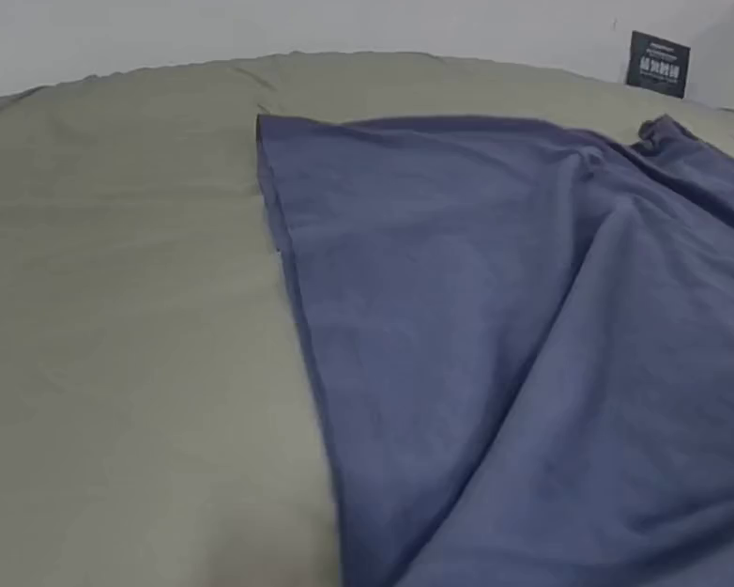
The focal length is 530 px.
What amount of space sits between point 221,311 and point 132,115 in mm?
433

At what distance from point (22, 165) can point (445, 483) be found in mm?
500

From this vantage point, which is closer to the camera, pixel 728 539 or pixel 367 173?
pixel 728 539

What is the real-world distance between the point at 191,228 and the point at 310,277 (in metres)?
0.099

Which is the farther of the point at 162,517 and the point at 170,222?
the point at 170,222

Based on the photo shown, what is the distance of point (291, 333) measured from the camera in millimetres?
242

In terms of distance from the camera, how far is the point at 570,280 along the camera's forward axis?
289 mm

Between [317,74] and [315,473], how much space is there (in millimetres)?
683

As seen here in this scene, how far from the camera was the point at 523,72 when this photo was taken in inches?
36.88

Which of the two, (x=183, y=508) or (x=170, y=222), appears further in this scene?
(x=170, y=222)

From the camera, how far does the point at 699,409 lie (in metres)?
0.222

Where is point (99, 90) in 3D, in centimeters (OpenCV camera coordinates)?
(-39.1, -34.3, 74.6)

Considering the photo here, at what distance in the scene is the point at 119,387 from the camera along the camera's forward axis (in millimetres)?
208

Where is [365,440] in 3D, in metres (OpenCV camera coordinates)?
(0.000, 0.054, 0.191)

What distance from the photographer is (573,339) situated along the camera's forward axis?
0.781ft

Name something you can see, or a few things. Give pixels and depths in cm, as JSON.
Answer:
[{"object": "shirt", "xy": [579, 356], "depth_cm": 23.0}]

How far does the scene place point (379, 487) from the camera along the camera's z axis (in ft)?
0.571

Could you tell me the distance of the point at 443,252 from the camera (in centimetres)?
30.4
